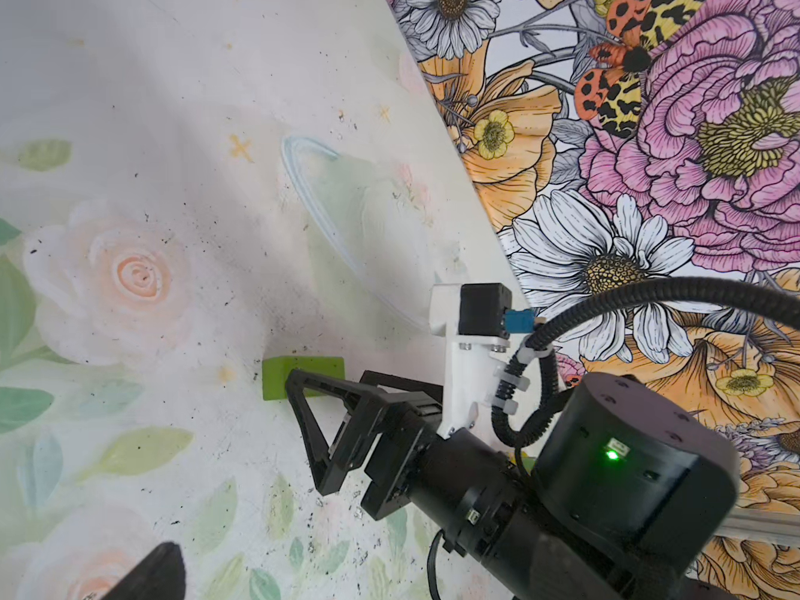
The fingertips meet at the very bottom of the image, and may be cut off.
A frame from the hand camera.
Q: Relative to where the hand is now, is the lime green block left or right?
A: Confirmed: left.
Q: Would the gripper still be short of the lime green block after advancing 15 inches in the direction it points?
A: no
